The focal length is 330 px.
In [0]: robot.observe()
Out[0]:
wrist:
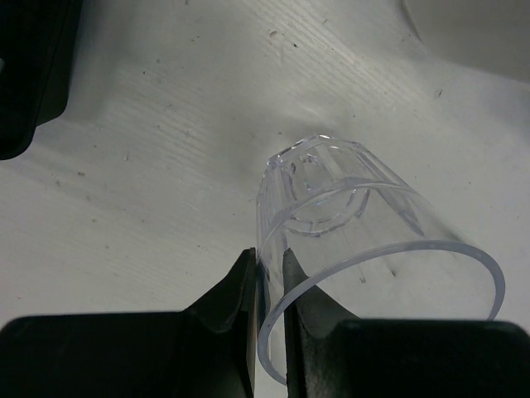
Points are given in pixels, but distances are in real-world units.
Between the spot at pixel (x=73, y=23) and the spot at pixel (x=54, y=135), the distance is 6.8 centimetres.
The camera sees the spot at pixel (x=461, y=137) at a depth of 19.9 centimetres.
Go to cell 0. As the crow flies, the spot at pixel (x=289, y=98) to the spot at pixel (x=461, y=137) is 11.1 centimetres.
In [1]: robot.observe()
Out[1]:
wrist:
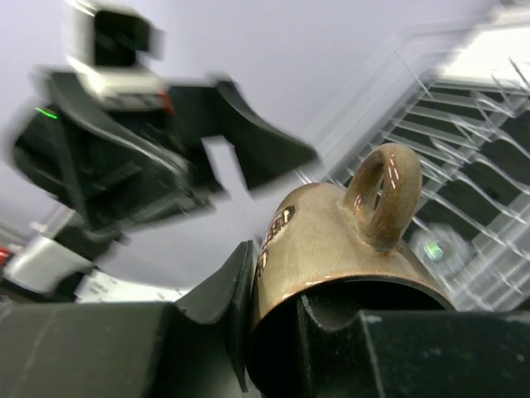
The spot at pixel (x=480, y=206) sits 38.1 centimetres from the camera.
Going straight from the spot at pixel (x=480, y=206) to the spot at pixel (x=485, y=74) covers 31.8 centimetres.
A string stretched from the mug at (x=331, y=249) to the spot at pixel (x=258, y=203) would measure 65.9 centimetres.
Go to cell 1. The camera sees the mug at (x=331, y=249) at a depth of 9.4 centimetres.
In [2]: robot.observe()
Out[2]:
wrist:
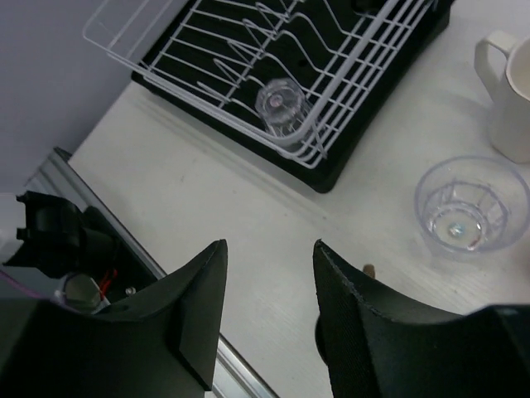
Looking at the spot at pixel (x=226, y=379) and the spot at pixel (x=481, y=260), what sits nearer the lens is the spot at pixel (x=481, y=260).
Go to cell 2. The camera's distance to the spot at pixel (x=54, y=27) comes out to 52.7 centimetres.
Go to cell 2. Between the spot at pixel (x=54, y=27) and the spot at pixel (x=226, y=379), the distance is 59.7 centimetres.
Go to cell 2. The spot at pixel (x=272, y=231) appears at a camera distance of 40.8 centimetres.
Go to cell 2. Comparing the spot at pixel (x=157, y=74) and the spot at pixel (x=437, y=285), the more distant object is the spot at pixel (x=157, y=74).
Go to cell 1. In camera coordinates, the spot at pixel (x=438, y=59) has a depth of 68.8 centimetres.
